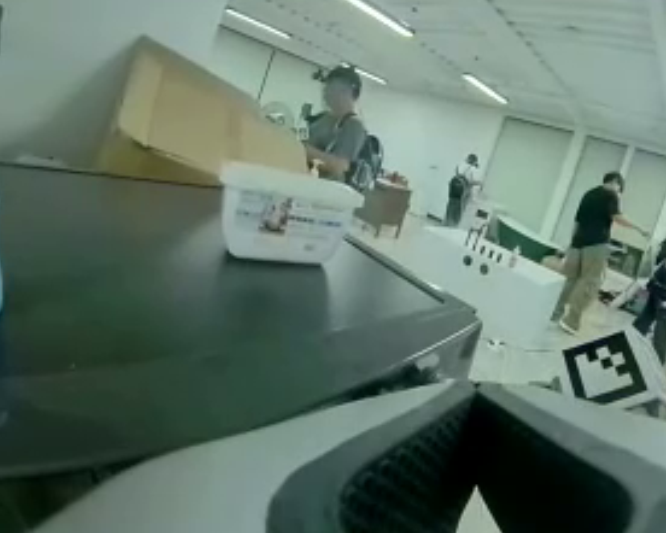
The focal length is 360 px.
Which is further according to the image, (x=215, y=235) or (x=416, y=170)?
(x=416, y=170)

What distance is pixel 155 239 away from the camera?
0.427 metres

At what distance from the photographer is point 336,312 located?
368 mm

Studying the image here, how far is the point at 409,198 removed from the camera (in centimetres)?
472.3

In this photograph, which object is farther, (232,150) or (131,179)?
(232,150)

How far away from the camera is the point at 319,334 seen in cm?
32.7

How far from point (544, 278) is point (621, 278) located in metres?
1.839

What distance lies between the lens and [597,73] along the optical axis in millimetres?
2948

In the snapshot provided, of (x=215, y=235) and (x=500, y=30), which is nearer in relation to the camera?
(x=215, y=235)

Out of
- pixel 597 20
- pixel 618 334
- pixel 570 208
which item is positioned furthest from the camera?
pixel 570 208

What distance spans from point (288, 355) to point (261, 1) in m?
5.663

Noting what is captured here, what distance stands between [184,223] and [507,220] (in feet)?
14.054

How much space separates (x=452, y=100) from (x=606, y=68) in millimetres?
2047

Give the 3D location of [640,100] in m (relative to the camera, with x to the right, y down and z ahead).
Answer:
(3.598, -1.996, 3.006)

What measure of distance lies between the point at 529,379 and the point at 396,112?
3928 mm

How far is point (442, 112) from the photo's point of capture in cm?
439.4

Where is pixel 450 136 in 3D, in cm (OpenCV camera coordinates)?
(146.0, -170.4, 436.6)

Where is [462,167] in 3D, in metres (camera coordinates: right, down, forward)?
(1.593, -1.256, 4.292)

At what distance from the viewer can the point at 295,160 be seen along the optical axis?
1.129m

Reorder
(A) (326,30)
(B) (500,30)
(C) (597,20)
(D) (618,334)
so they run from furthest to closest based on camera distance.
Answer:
1. (A) (326,30)
2. (B) (500,30)
3. (C) (597,20)
4. (D) (618,334)

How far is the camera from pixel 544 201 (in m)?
3.824

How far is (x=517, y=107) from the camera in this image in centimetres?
389.5

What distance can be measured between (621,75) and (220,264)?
4.360 meters
